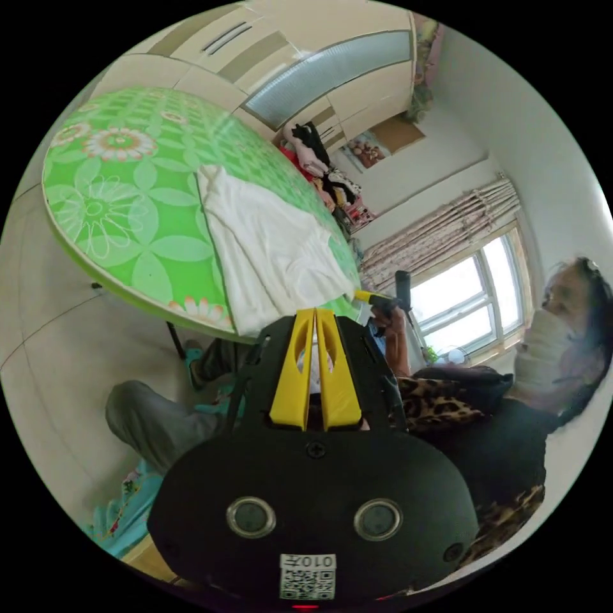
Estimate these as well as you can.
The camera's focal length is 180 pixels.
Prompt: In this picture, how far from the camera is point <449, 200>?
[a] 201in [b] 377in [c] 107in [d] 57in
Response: d

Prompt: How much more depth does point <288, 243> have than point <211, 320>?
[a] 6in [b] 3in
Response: a

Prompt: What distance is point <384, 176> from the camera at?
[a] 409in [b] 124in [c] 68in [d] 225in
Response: c

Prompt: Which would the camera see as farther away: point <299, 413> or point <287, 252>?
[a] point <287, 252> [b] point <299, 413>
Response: a

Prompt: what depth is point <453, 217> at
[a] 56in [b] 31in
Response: a

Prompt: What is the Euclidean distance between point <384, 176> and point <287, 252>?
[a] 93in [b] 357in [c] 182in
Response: a

